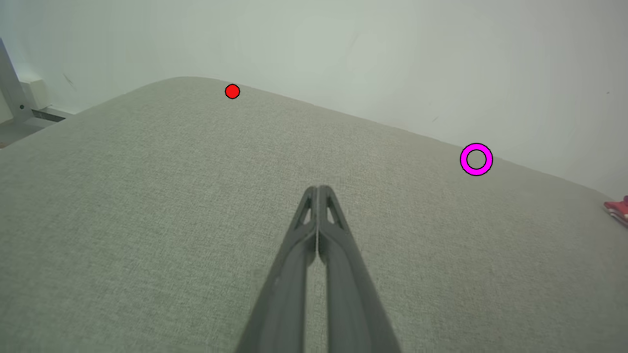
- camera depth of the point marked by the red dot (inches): 16.5
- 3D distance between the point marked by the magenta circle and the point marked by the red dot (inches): 17.7
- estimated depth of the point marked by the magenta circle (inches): 16.4
